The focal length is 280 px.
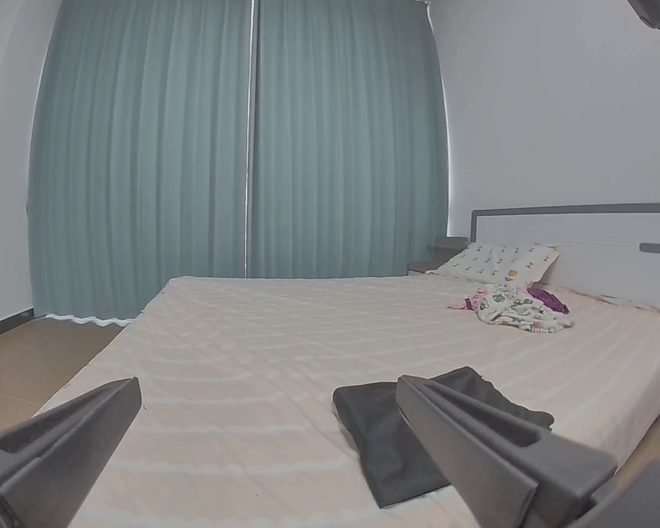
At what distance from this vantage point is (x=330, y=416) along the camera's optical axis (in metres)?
0.408

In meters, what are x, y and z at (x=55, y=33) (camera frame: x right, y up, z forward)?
(-2.063, 1.863, 1.058)

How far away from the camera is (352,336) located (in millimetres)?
767

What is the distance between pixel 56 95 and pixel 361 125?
92.98 inches

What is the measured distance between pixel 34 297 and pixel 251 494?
7.712 feet

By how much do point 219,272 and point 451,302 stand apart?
4.629 ft

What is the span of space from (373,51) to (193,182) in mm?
1787

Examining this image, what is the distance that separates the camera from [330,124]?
1.908 meters

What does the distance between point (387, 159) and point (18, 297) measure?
2943 mm

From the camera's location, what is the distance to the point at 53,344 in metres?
1.126

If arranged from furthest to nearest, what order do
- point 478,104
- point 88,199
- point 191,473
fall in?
point 478,104, point 88,199, point 191,473

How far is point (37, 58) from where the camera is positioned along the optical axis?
992 mm

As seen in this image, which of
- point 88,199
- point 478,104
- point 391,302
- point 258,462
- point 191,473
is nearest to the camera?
point 191,473

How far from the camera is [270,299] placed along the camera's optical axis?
1.090m

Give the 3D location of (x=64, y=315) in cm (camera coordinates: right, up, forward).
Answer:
(-193.3, -43.1, 147.1)

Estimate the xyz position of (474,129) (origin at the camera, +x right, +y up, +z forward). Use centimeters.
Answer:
(112.7, 97.8, 191.7)

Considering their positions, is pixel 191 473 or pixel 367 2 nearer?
pixel 191 473

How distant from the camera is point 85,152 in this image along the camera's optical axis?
1362mm

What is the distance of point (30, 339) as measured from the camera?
3.510ft

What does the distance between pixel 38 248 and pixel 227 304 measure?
5.767ft

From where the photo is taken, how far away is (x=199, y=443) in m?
0.307
